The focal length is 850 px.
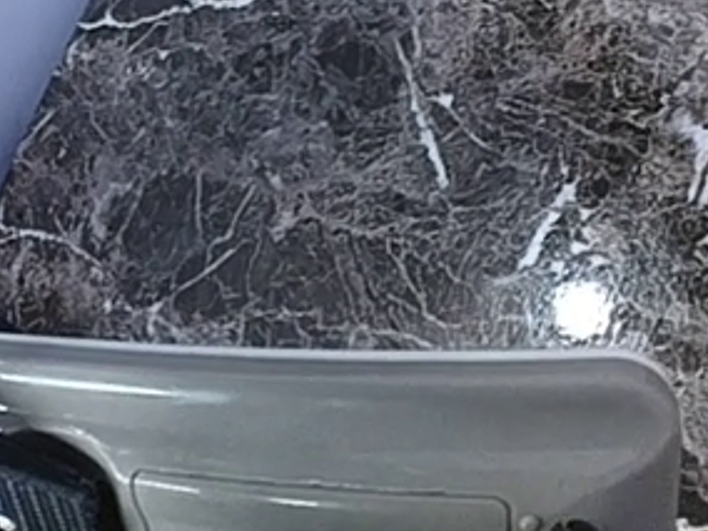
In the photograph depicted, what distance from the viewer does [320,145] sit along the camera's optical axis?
1.359 feet

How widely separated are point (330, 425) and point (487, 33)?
0.958 feet

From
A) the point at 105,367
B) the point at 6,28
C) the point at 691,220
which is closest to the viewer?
the point at 105,367

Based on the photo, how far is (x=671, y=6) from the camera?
0.319 meters

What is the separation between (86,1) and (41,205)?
19.5 cm

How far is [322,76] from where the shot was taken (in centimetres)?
42.7

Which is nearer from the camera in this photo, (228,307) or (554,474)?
(554,474)

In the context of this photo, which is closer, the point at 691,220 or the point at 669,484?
the point at 669,484

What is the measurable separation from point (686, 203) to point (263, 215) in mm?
210

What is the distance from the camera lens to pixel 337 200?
0.398 metres

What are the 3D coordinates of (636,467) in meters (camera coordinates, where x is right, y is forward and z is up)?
(0.037, 0.107, -0.027)

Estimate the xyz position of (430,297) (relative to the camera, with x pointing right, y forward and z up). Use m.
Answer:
(0.031, 0.354, -0.014)

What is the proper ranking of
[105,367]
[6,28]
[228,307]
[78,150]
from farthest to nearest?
1. [6,28]
2. [78,150]
3. [228,307]
4. [105,367]

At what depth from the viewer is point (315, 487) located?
11.7 cm

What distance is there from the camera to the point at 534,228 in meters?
0.334

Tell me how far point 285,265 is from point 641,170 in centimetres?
17.5

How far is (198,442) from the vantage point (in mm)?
121

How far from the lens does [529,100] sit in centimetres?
35.1

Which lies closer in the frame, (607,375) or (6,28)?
(607,375)

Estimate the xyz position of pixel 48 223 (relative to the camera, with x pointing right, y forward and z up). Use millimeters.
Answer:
(-202, 543, 25)

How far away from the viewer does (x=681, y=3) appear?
12.46 inches

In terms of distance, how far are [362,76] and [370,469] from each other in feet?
1.044
